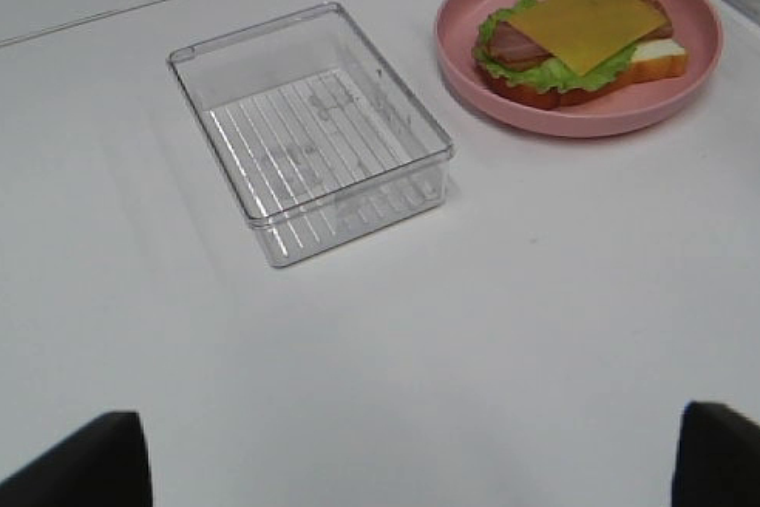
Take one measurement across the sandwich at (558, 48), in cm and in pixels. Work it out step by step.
True size: about 14.4 cm
Edges: (479, 71), (667, 17)
Apparent size = sqrt((667 - 479)^2 + (71 - 17)^2) = 196 px
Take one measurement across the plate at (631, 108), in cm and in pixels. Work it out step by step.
True size: about 20.4 cm
Edges: (437, 44), (722, 44)
Apparent size = 722 - 437 = 285 px
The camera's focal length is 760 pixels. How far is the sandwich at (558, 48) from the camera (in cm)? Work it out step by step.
Distance = focal length * true size / apparent size = 760 * 14.4 / 196 = 55.8 cm
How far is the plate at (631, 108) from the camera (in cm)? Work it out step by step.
Distance = focal length * true size / apparent size = 760 * 20.4 / 285 = 54.4 cm
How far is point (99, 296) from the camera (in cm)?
46.1
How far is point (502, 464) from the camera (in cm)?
37.8
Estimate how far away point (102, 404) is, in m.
0.412
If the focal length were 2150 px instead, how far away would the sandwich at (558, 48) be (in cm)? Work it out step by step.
Distance = focal length * true size / apparent size = 2150 * 14.4 / 196 = 158.0 cm
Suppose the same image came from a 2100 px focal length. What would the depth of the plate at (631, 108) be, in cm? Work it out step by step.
Distance = focal length * true size / apparent size = 2100 * 20.4 / 285 = 150.3 cm
